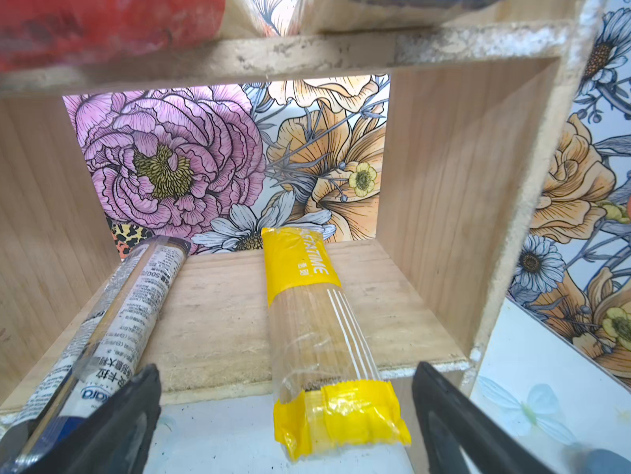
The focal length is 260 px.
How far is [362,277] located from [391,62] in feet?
0.772

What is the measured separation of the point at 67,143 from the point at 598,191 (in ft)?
2.627

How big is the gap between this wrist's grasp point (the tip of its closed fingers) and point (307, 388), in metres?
0.084

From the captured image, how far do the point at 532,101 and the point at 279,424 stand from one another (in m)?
0.229

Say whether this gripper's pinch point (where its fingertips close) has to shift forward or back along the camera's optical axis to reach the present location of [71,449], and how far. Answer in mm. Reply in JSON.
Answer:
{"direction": "back", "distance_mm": 40}

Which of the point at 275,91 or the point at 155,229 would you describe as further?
the point at 155,229

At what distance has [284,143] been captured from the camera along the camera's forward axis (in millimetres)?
479

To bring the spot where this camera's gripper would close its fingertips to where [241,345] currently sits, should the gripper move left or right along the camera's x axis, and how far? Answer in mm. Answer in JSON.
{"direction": "left", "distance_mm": 57}

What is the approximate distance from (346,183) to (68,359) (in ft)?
1.558

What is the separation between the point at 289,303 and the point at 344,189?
353 mm

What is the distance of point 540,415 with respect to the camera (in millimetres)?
421

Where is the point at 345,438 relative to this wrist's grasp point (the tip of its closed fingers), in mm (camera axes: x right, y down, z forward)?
(27, 59, 62)

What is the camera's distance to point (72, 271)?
263mm

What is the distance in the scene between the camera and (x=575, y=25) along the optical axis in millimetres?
136

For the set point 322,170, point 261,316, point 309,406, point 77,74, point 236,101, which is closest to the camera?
point 77,74

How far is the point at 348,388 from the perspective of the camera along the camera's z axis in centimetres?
16.7

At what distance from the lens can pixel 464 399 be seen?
0.081m

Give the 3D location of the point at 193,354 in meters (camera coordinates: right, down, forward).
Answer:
(-0.110, 0.098, 0.229)

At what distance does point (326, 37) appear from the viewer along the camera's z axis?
0.386ft

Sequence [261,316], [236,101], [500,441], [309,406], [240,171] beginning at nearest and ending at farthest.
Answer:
[500,441] < [309,406] < [261,316] < [236,101] < [240,171]

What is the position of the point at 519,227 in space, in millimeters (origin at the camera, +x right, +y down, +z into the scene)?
(128, -6, 183)

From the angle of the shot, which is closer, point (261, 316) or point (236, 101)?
point (261, 316)

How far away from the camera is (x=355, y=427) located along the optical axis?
0.519 ft

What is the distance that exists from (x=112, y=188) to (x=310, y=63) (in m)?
0.473

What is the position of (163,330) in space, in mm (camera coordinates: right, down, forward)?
(-152, 86, 252)

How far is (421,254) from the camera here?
0.287 metres

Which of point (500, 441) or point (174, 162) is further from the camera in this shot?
point (174, 162)
